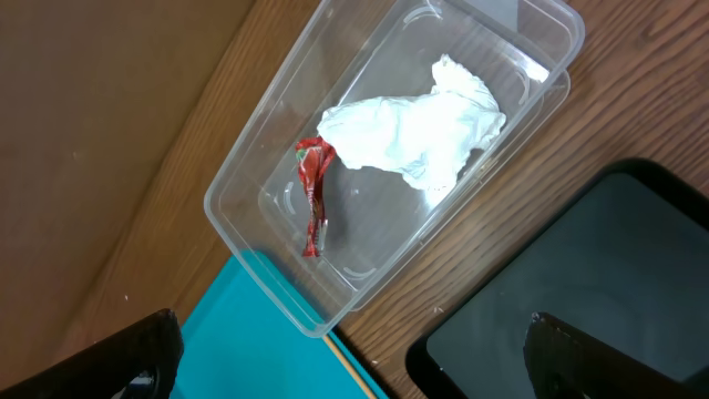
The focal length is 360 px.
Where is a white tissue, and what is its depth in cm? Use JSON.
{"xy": [410, 136], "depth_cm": 33.9}
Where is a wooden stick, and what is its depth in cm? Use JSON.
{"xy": [350, 369], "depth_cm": 41.1}
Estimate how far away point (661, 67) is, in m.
0.28
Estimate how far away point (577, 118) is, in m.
0.31
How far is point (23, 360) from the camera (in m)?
0.67
